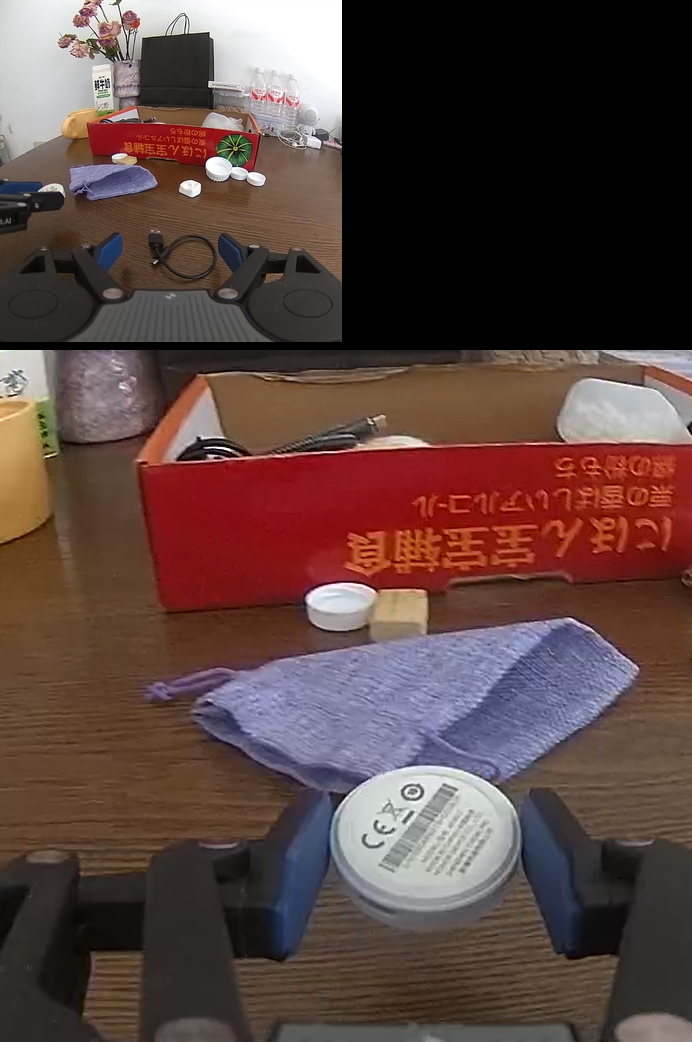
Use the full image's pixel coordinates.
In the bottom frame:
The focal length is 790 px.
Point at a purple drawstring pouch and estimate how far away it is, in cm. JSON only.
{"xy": [421, 697], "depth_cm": 24.4}
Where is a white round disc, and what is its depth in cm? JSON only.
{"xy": [427, 847], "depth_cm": 13.2}
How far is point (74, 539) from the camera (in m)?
0.441
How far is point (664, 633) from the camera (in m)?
0.331
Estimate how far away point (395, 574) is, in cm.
35.4
